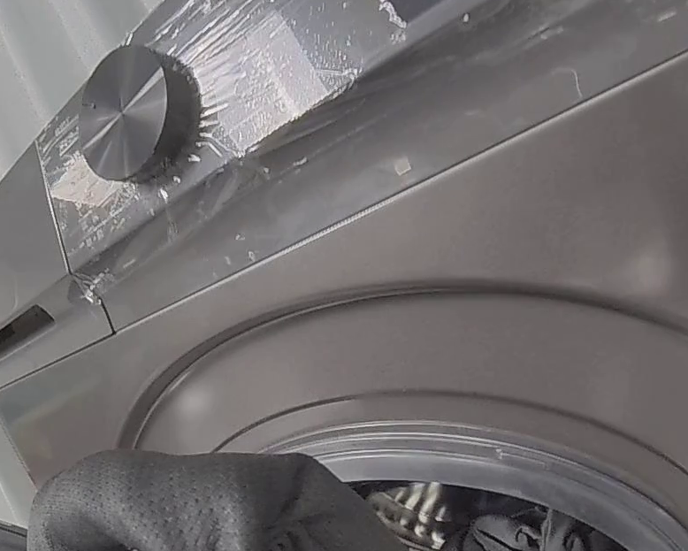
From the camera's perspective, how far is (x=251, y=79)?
0.167m

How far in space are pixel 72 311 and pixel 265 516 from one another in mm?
217

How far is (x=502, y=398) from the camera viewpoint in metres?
0.187

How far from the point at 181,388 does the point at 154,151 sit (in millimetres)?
130

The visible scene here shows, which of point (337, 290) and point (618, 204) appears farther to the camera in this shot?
point (337, 290)

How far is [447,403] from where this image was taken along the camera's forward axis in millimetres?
195

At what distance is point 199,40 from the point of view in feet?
0.569

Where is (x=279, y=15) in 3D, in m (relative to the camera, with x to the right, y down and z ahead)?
(-0.019, -0.098, 0.160)

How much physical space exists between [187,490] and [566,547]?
420 millimetres

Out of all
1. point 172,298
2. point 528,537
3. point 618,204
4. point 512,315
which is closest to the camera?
point 618,204

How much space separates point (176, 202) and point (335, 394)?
0.113 m

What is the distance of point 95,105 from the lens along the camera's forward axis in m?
0.183

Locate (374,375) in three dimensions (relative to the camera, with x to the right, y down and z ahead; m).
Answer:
(0.014, 0.043, 0.200)

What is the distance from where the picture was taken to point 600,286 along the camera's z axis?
0.522 feet

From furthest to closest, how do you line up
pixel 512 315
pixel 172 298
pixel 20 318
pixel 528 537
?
pixel 528 537, pixel 20 318, pixel 172 298, pixel 512 315

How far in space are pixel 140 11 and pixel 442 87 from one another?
0.853m

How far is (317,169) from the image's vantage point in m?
0.172

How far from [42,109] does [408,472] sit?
974 mm

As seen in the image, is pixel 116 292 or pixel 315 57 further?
pixel 116 292

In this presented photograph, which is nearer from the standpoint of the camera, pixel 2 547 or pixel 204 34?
pixel 204 34

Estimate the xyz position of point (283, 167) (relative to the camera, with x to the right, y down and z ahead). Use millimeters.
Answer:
(-22, -42, 174)

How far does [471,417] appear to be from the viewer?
0.193 metres

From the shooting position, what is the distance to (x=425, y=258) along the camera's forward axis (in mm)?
173
